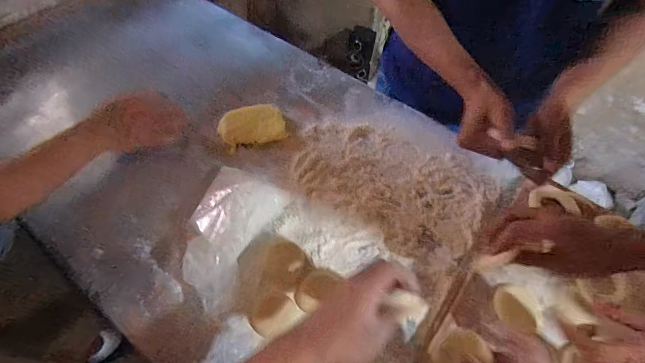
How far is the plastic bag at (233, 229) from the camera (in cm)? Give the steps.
Edges: (274, 186), (204, 306)
Real span ≈ 20.6 cm
Span in pixels = sqrt((274 - 204)^2 + (306 - 186)^2) = 139 px
Focal length ≈ 350 px
Depth = focal length * real span / span in pixels = 350 * 20.6 / 139 = 51.9 cm
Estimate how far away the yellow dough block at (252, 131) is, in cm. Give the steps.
Edges: (218, 135), (283, 116)
Real span ≈ 12.9 cm
Span in pixels = sqrt((283 - 218)^2 + (135 - 116)^2) = 68 px
Depth = focal length * real span / span in pixels = 350 * 12.9 / 68 = 66.4 cm
